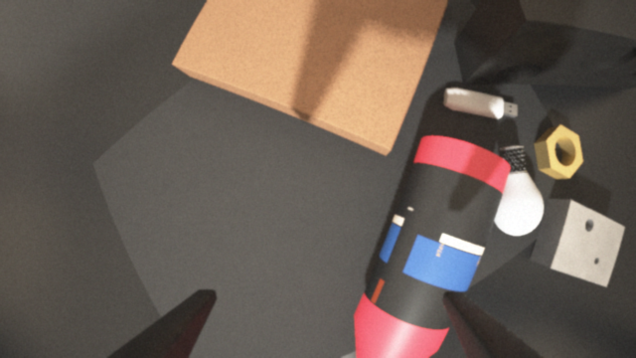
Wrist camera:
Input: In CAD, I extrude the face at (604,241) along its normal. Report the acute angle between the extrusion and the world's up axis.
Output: 0 deg.
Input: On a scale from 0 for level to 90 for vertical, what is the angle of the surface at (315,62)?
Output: 0 deg.
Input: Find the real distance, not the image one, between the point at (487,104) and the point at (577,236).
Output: 10.8 cm.
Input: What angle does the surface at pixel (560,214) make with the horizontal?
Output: 90 deg.
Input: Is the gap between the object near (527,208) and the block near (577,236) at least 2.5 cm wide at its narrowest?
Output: Nope.
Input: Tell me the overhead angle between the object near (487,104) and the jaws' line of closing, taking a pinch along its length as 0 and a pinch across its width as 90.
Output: 8 deg.
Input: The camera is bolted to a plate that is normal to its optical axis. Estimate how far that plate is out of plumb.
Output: 83 deg.
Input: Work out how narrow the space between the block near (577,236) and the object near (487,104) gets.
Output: 6.4 cm.
